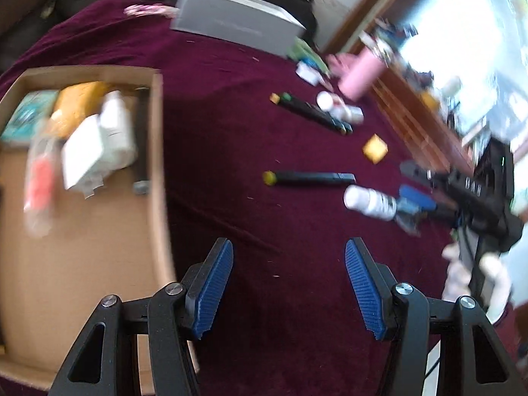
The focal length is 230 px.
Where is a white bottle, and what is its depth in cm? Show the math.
Pixel: (373, 203)
Endpoints: (366, 215), (374, 190)
Apparent span = √((374 - 366)² + (215 - 190)²) = 26 px
Actual span ≈ 3.4 cm
Depth = focal length × actual span / apparent span = 230 × 3.4 / 26 = 30.1 cm
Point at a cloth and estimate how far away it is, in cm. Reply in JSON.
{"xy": [289, 350], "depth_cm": 15.6}
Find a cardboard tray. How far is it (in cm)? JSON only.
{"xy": [107, 243], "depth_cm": 13.3}
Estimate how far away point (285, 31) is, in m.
0.447
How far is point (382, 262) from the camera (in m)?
0.271
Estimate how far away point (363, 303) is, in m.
0.083
